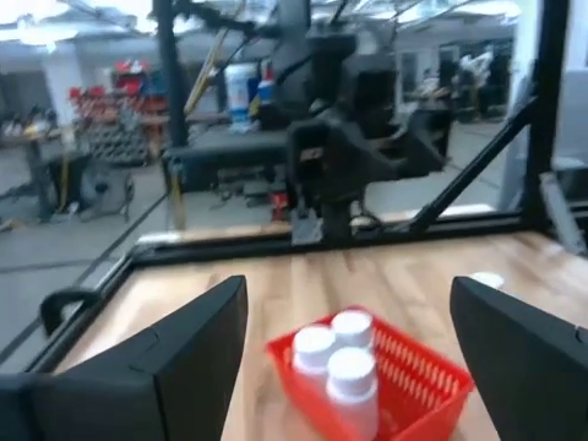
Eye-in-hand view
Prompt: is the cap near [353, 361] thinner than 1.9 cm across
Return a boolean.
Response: false

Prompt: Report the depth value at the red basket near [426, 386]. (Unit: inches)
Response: 13.5 in

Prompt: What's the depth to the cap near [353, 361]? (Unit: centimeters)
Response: 31.0 cm

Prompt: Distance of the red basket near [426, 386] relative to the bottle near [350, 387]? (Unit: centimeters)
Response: 8.6 cm

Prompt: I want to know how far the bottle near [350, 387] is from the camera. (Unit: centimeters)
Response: 29.5 cm

